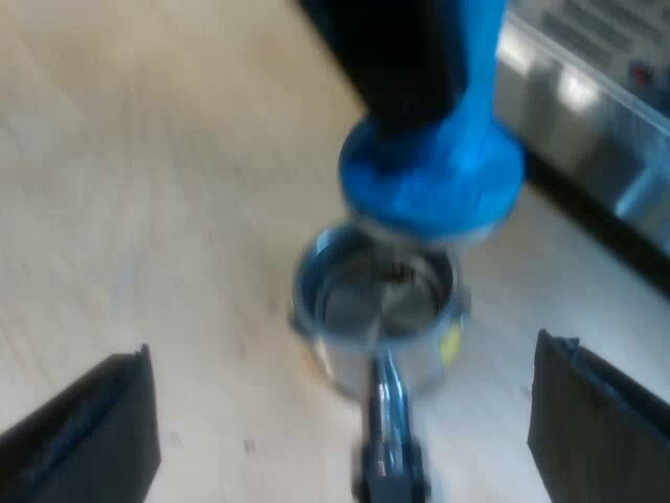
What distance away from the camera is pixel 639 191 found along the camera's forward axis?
9.96 inches

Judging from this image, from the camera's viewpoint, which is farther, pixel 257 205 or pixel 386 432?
pixel 257 205

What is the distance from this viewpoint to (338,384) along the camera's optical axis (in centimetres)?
24.3

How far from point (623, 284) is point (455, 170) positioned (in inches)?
5.75

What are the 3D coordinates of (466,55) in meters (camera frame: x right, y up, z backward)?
(0.028, 0.047, -0.146)

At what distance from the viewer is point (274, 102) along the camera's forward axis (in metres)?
0.33

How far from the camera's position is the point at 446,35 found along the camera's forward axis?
13.4 cm

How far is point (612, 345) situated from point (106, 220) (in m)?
0.22

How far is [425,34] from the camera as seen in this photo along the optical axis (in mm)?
133

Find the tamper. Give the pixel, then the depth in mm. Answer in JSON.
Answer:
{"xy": [430, 173], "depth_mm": 167}

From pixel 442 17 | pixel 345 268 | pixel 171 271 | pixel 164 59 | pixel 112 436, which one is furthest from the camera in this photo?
pixel 164 59

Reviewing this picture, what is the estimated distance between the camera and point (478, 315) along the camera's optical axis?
264mm

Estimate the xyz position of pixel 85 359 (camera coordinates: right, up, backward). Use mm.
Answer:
(-98, -37, -244)

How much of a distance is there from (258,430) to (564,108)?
0.580 feet

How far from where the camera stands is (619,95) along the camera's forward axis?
25.7cm

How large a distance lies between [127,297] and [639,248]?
0.703 feet

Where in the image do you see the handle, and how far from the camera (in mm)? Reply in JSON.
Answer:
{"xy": [388, 441], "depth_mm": 206}

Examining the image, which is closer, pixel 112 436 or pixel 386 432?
pixel 112 436

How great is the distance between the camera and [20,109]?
0.32m
